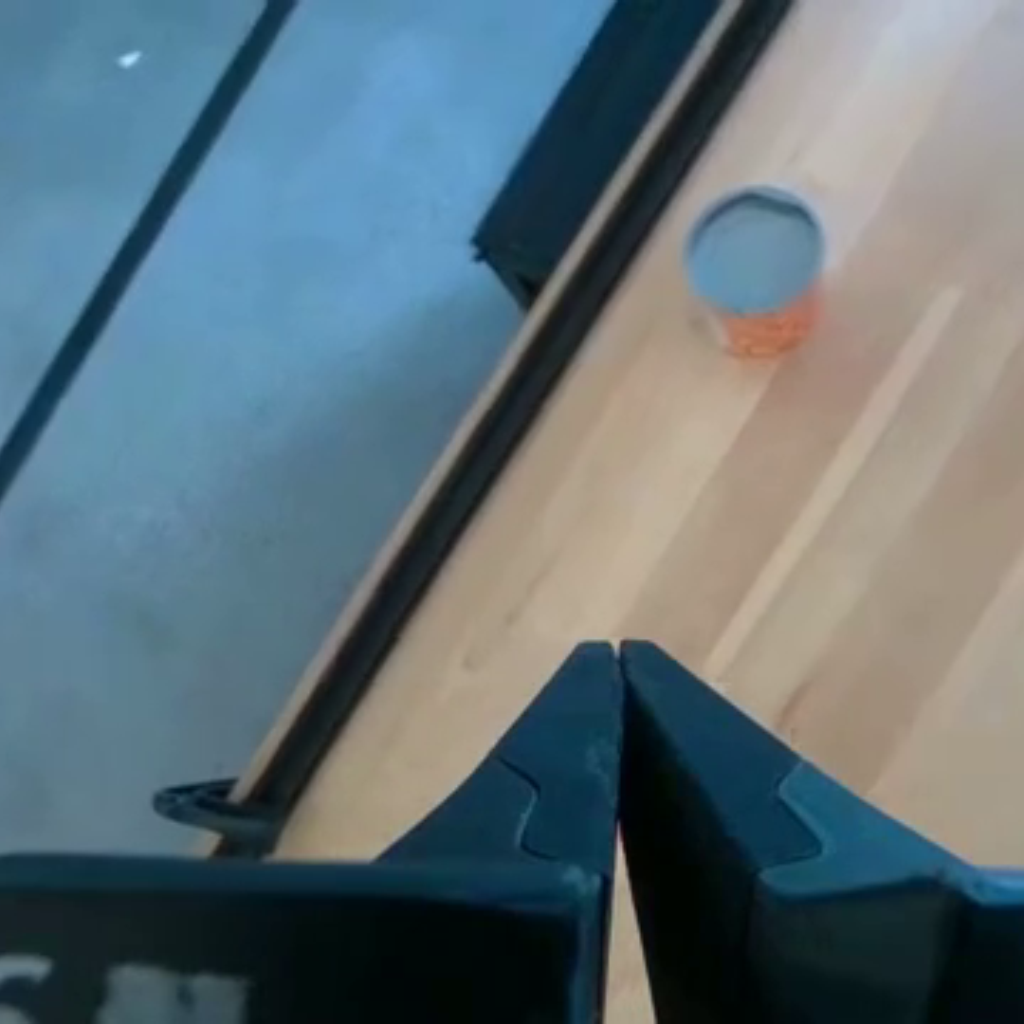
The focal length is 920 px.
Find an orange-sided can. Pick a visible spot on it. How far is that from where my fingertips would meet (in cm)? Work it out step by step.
Where the fingertips would meet: pixel (611, 682), depth ≈ 11.0 cm
Orange-sided can: pixel (758, 263), depth ≈ 43.2 cm
Ahead = object depth - fingertip depth = 43.2 - 11.0 = 32.2 cm
Right of the fingertips ≈ 9.9 cm
Down from the fingertips ≈ -14.0 cm
Total distance = √(ahead² + right² + down²) = √(32.2² + 9.9² + (-14.0)²) = 36.5 cm
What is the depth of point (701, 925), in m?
0.070
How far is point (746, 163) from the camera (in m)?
0.499
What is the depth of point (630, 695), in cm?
8.9
